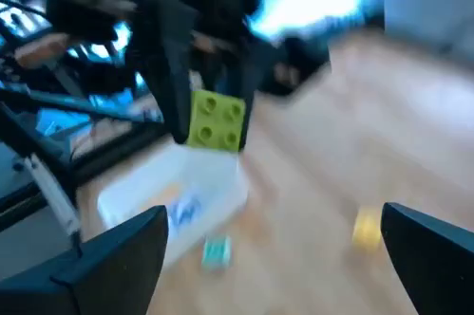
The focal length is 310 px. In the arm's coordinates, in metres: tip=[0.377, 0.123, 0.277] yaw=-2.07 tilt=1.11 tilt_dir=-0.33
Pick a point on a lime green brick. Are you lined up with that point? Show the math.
Lime green brick: pixel (218, 109)
Where the gripper would land if lowered vertically: below the picture
Offset right in the picture: about -0.034 m
Offset up in the picture: about 0.081 m
Picture right, in the arm's axes = (cos(yaw), sin(yaw)) = (cos(-2.07), sin(-2.07)) = (-0.479, -0.878)
Picture up, in the arm's axes = (-sin(yaw), cos(yaw)) = (0.878, -0.479)
Move = offset right * picture right + offset up * picture up = -0.034 * (-0.479, -0.878) + 0.081 * (0.878, -0.479) = (0.087, -0.009) m
Target = tip + move = (0.377, 0.123) + (0.087, -0.009) = (0.464, 0.114) m
Length of the move = sqrt(0.087^2 + (-0.009)^2) = 0.087 m
Lined up (within 0.02 m)? 0.087 >= 0.02, so no
